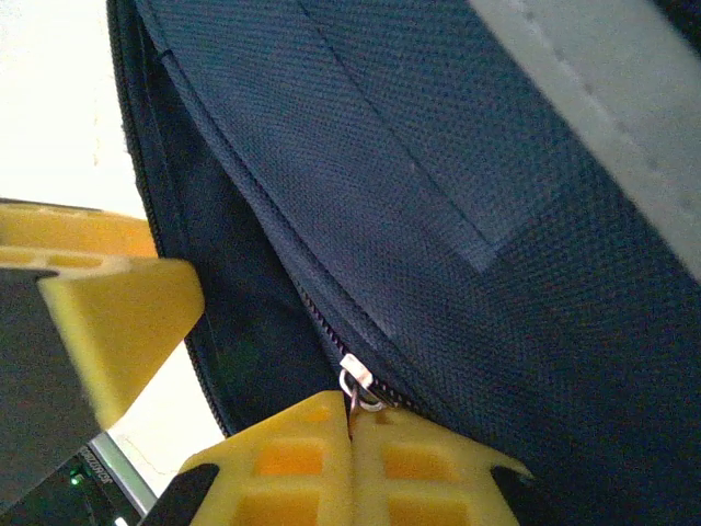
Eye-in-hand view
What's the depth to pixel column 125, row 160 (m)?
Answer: Seen from the camera, pixel column 125, row 160 lies at a depth of 0.232 meters.
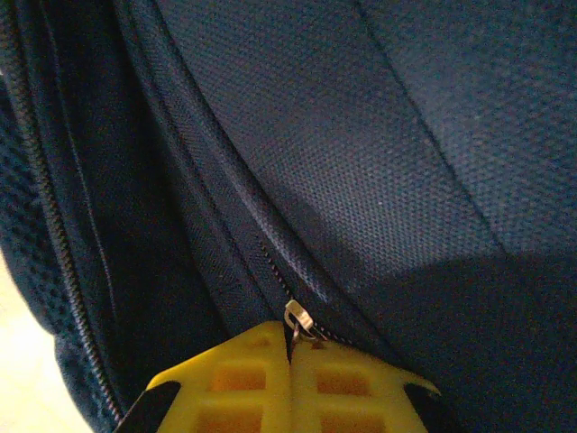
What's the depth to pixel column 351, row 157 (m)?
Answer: Seen from the camera, pixel column 351, row 157 lies at a depth of 0.061 meters.
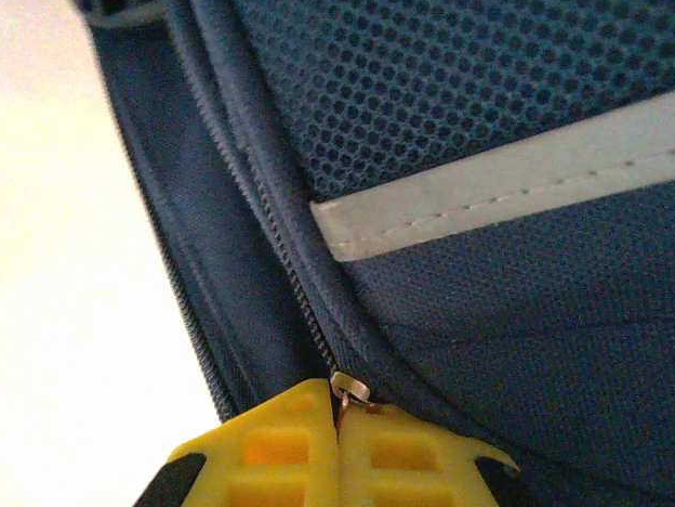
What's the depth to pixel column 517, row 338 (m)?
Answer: Seen from the camera, pixel column 517, row 338 lies at a depth of 0.069 meters.
